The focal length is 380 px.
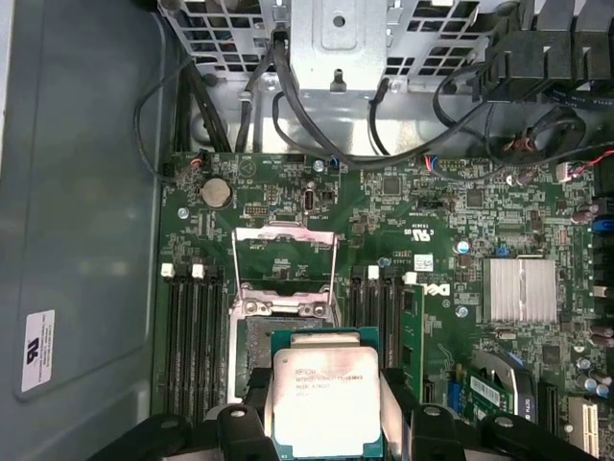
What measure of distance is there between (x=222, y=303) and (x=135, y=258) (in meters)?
0.063

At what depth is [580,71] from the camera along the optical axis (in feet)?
0.638

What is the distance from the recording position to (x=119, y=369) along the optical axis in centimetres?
22.0

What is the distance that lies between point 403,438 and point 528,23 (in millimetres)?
208

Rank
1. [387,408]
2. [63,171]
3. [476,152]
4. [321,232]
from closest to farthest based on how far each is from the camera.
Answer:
1. [387,408]
2. [63,171]
3. [321,232]
4. [476,152]

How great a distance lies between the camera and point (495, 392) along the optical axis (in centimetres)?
20.0

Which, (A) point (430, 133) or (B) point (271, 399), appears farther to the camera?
(A) point (430, 133)

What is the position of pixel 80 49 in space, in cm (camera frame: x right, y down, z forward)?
(-10.3, -8.5, 17.3)

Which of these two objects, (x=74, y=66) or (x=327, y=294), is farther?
(x=327, y=294)

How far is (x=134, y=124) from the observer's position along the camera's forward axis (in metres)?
0.230

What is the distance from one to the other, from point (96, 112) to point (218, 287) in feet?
0.423

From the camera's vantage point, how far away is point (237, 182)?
270 mm

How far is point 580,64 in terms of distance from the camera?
19.5cm

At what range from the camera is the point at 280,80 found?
20.4 centimetres

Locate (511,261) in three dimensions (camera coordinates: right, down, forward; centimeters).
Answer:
(13.8, 1.8, 25.1)

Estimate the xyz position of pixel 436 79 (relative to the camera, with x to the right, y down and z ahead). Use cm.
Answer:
(9.8, -11.6, 28.1)

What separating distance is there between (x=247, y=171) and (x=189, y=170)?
0.040 metres

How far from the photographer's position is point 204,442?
4.00 inches

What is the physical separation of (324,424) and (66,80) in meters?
0.182

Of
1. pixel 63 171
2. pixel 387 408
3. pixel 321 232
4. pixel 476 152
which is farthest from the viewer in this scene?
pixel 476 152

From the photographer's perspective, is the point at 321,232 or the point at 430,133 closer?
the point at 321,232

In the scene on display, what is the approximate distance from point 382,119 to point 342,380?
0.200m

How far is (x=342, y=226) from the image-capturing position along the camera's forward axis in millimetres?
266
